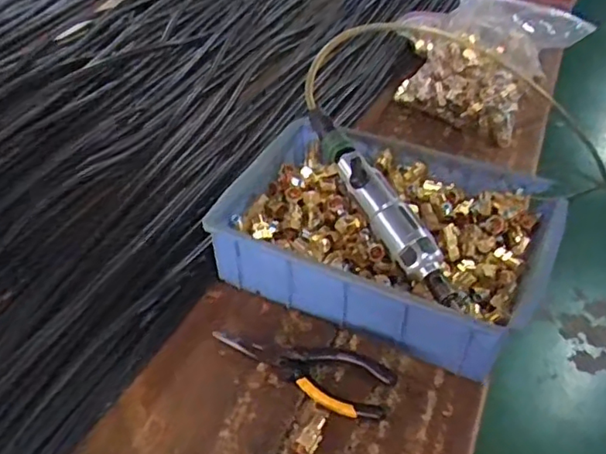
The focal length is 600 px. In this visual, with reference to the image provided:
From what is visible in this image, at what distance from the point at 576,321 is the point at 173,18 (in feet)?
4.033

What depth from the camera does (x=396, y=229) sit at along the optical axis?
52.6 centimetres

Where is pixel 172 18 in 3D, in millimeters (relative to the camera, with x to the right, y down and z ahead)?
(-215, -344, 984)

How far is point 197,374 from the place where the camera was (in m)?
0.520

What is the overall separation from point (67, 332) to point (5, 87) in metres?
0.467

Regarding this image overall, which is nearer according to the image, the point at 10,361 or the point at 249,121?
the point at 10,361

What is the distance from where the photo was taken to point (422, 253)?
1.662 ft

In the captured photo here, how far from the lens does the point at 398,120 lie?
78.1 cm

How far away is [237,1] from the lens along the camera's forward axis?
1.028 meters

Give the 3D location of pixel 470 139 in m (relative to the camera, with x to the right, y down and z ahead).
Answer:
(0.211, -0.110, 0.750)

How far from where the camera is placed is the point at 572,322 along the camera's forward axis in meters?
1.543

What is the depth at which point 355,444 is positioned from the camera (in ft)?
1.557

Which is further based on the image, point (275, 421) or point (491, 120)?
point (491, 120)

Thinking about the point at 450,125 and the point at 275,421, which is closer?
the point at 275,421

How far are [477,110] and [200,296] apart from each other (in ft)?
1.381

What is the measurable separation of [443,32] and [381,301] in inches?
18.26

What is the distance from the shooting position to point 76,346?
52.9 cm

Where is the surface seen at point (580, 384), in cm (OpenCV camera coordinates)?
(67.2, 38.1, 143.9)

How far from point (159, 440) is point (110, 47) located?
0.658 meters

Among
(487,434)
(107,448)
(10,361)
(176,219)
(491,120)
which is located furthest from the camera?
(487,434)

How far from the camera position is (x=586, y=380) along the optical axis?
144.0 centimetres

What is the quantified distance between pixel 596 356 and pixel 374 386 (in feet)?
3.836

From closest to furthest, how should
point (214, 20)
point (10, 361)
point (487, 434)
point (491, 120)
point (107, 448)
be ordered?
1. point (107, 448)
2. point (10, 361)
3. point (491, 120)
4. point (214, 20)
5. point (487, 434)
